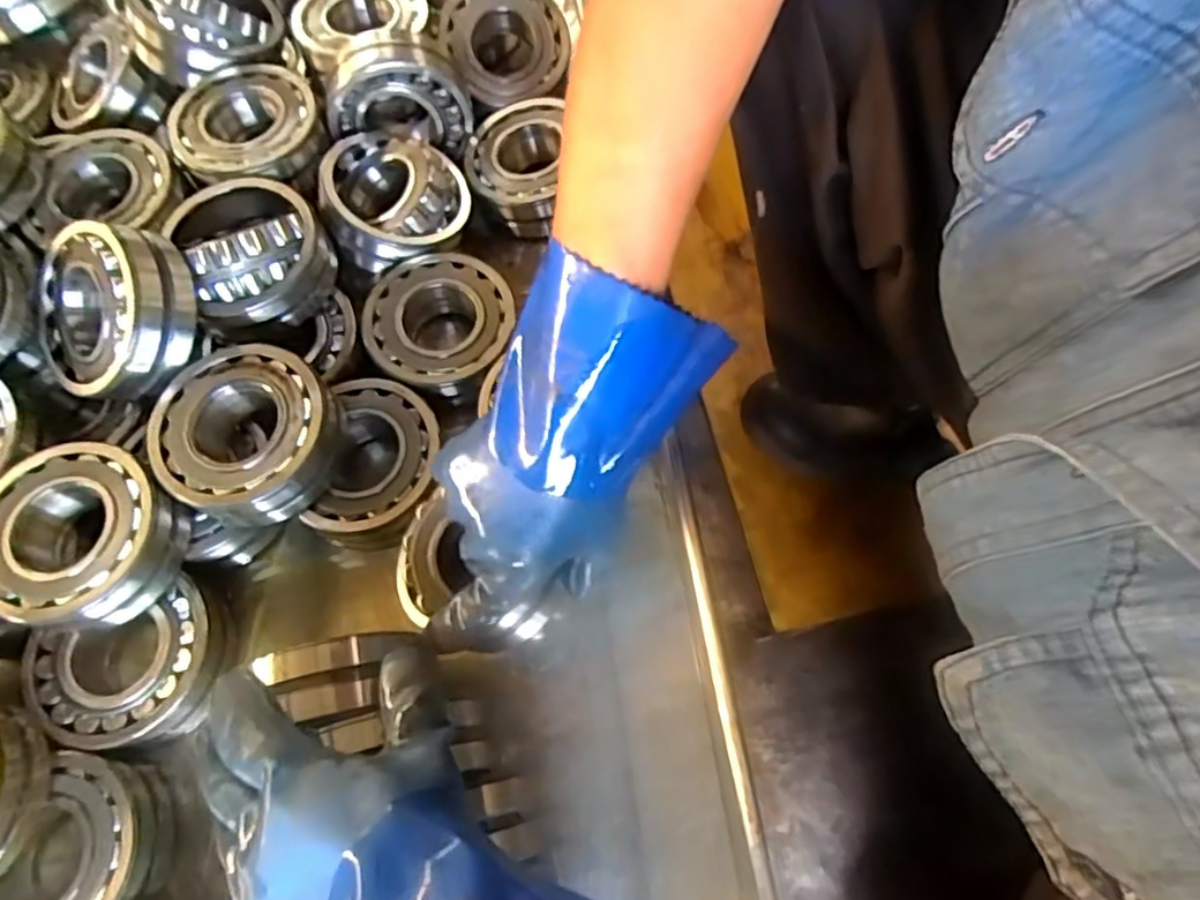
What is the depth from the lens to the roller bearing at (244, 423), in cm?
48.8
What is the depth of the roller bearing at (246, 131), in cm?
58.0
